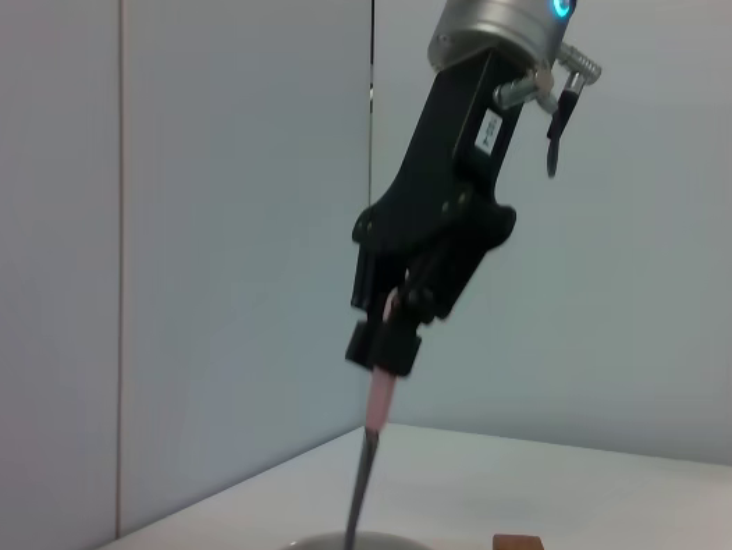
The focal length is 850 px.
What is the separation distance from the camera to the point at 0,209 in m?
0.501

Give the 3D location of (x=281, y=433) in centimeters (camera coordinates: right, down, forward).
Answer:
(-8.0, 15.2, 81.1)

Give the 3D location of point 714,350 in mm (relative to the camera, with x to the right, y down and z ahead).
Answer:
(347, 75, 845)

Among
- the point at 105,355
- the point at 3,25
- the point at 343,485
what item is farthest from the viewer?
the point at 343,485

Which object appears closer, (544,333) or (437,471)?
(437,471)

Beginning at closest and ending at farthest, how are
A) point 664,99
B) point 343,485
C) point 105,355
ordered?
point 105,355, point 343,485, point 664,99

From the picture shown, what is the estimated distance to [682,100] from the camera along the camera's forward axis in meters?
0.853

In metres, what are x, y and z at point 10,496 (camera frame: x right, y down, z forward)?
(-0.212, 0.132, 0.515)

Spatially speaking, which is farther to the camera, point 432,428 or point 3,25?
point 432,428

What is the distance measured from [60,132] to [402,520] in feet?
1.219

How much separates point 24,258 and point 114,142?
112mm

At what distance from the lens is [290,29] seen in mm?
800

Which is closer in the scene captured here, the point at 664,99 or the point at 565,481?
the point at 565,481

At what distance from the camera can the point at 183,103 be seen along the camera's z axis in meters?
0.655

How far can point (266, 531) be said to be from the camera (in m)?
0.629

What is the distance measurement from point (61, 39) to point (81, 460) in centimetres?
27.2

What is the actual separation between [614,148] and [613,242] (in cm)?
9.8

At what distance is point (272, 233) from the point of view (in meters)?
0.782

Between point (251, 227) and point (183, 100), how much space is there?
13.7 cm

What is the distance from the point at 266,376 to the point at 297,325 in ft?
0.232

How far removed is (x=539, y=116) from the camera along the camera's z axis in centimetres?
90.8

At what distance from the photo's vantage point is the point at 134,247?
0.609 metres

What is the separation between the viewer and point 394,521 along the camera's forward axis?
0.648 metres
